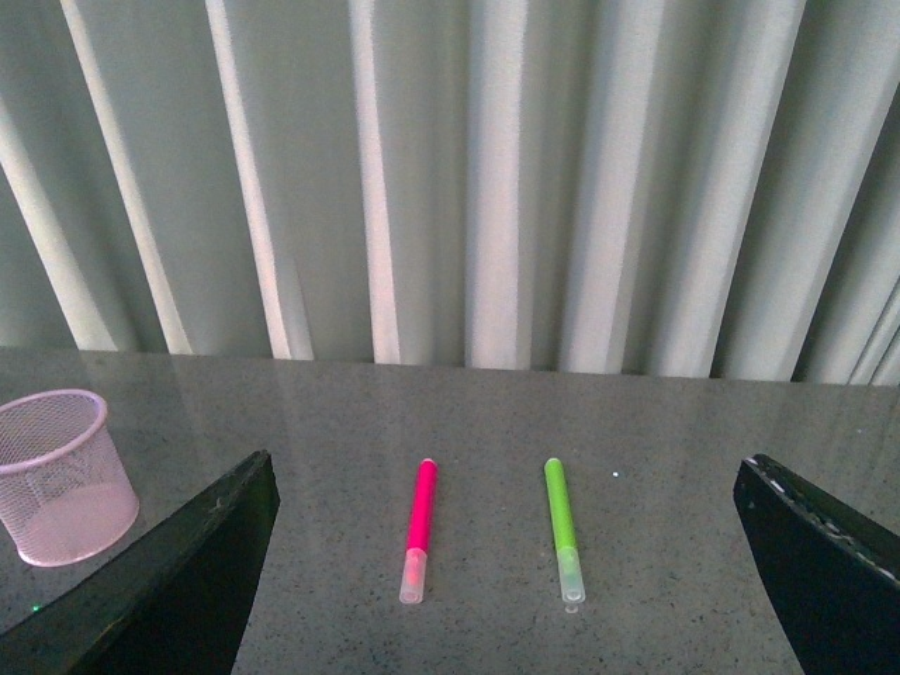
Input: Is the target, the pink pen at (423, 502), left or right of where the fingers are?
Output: Left
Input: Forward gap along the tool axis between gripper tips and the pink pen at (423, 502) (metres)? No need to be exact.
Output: 0.25 metres
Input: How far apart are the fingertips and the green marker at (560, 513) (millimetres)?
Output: 362 millimetres
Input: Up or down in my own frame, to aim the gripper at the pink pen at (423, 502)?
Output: Down
